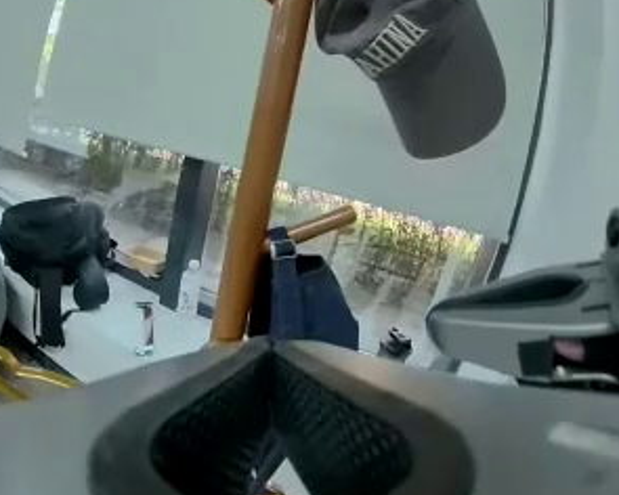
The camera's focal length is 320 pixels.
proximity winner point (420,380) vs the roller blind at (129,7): Point (420,380).
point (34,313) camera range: 84.2 centimeters.
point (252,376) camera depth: 10.0 centimeters.
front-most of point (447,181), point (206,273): Point (447,181).
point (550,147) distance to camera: 65.2 centimeters.
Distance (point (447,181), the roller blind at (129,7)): 116.2 centimeters.
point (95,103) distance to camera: 88.4 centimeters.
